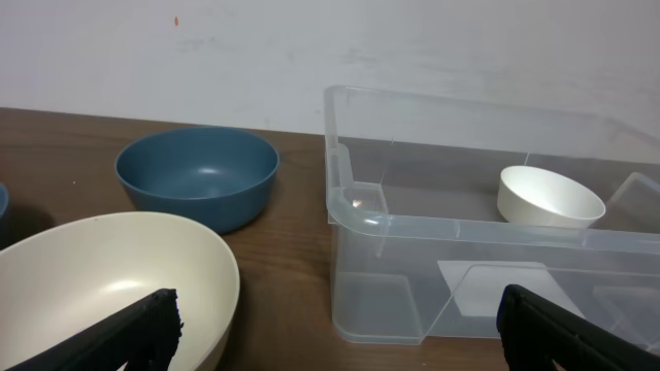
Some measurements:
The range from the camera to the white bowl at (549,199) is 42 cm.
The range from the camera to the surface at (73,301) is 26 cm.
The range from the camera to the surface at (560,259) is 20 cm.
